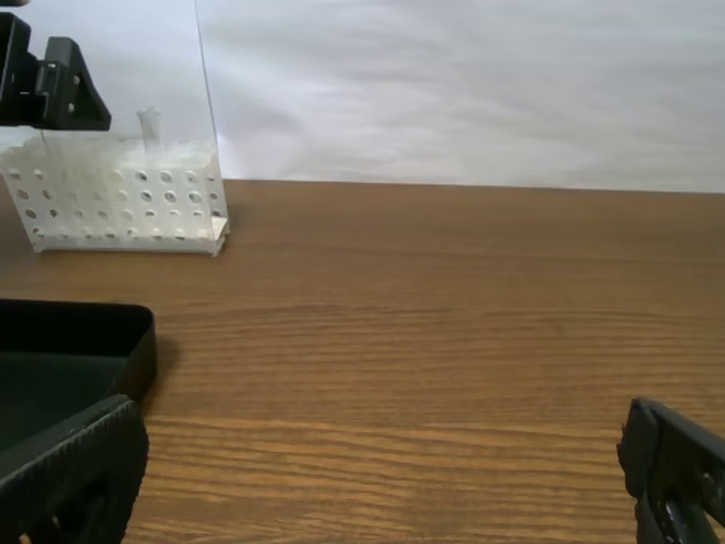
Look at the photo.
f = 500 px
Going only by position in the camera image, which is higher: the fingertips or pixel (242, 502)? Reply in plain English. In the camera image, the fingertips appear higher than pixel (242, 502).
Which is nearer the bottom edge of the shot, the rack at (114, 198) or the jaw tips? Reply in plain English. The jaw tips are closer to the bottom edge than the rack at (114, 198).
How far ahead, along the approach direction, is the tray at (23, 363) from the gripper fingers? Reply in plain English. The forward distance from the fingertips along the gripper's pointing direction to the tray at (23, 363) is 16.3 cm.
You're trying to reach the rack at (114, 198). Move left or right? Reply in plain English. The rack at (114, 198) lies to the gripper's left.
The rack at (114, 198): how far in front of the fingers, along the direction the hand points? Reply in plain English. The along-axis distance from the fingertips to the rack at (114, 198) works out to 32.1 cm.
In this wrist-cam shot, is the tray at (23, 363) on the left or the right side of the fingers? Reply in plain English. The side of the gripper that the tray at (23, 363) is on is the left.
